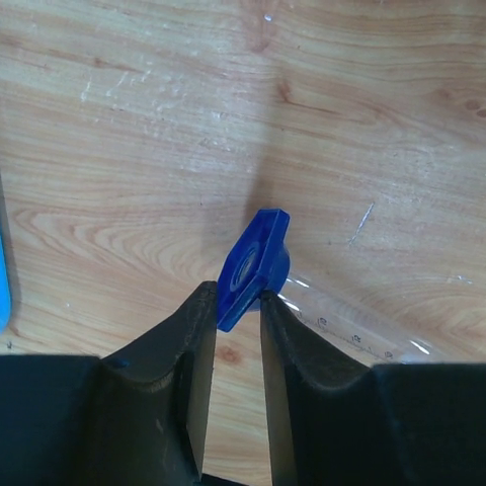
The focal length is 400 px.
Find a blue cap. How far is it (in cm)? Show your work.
Position in the image: (256, 265)
Edge pixels: (226, 257), (282, 285)
Size in pixels = sqrt((282 - 226)^2 + (285 - 257)^2) = 63 px
Actual size: about 2.6 cm
Distance from the camera = focal length * actual size / size in pixels = 400 * 2.6 / 63 = 16.5 cm
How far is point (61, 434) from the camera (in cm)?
3.1
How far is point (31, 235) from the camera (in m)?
0.204
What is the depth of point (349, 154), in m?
0.163
